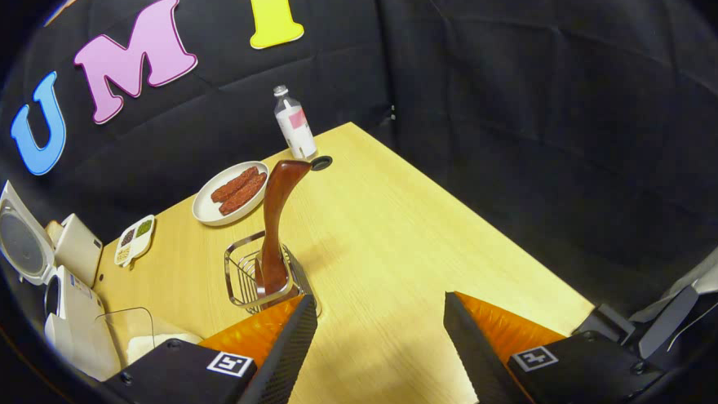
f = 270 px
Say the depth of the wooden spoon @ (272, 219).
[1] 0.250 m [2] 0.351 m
1

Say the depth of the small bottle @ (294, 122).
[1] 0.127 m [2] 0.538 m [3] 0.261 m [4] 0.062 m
2

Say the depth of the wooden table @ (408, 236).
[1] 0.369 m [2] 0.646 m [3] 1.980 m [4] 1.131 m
1

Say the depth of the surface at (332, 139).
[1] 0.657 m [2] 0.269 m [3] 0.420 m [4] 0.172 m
1

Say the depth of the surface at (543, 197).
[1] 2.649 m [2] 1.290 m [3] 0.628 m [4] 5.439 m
3

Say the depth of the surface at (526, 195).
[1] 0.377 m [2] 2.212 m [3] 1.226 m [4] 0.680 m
4

